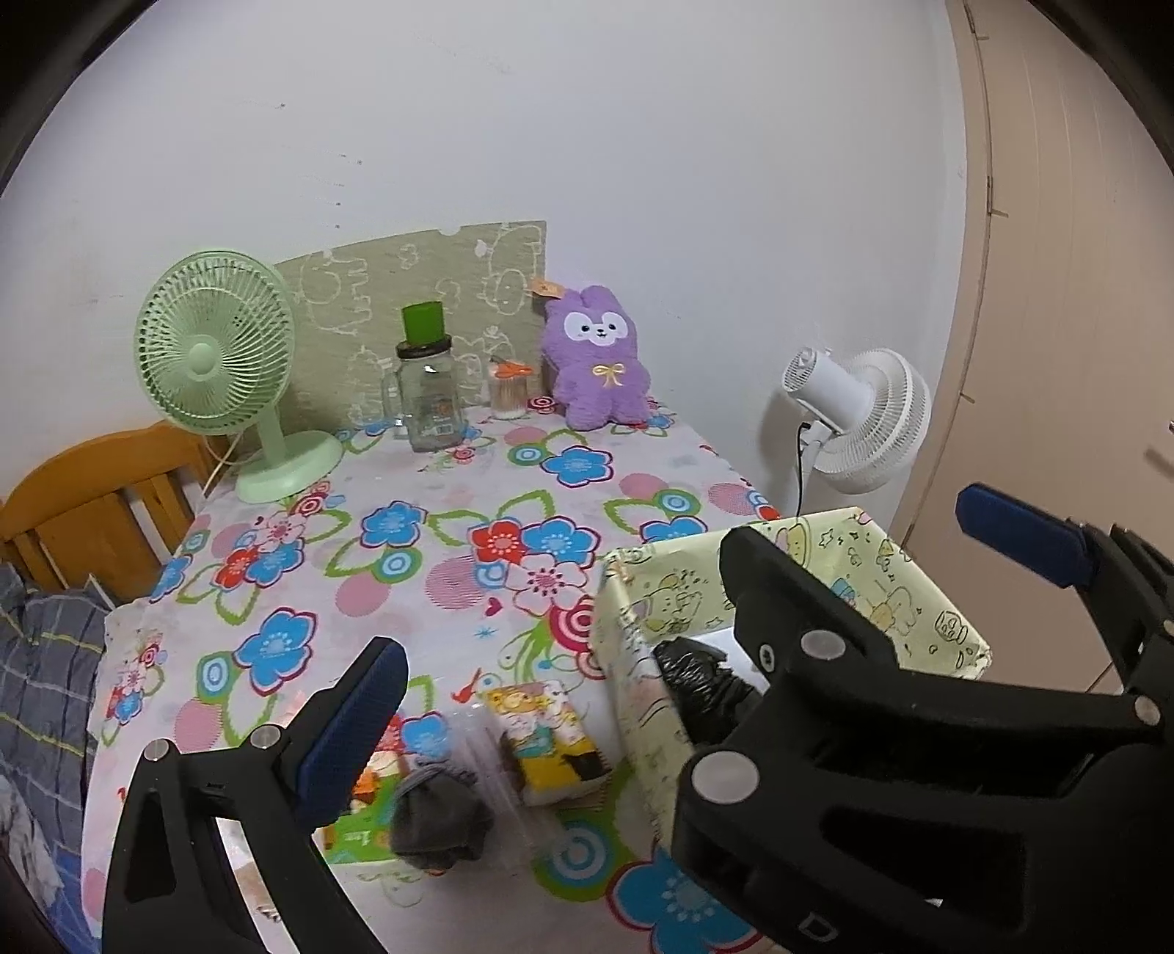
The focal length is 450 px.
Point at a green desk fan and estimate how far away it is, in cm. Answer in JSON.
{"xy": [221, 368], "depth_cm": 33.3}
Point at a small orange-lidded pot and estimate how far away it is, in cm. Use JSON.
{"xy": [508, 390], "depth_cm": 60.9}
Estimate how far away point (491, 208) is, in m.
0.525
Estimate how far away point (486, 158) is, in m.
0.477
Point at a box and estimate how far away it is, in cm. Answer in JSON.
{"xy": [646, 602], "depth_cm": 27.1}
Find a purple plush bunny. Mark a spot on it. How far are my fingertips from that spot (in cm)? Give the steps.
Where the fingertips would meet: pixel (591, 630), depth ≈ 13.1 cm
Purple plush bunny: pixel (599, 360), depth ≈ 58.0 cm
Ahead = object depth - fingertip depth = 58.0 - 13.1 = 44.9 cm
Right of the fingertips ≈ 1.0 cm
Down from the fingertips ≈ -23.8 cm
Total distance = sqrt(ahead^2 + right^2 + down^2) = sqrt(44.9^2 + 1.0^2 + (-23.8)^2) = 50.8 cm
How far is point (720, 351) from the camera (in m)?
0.767
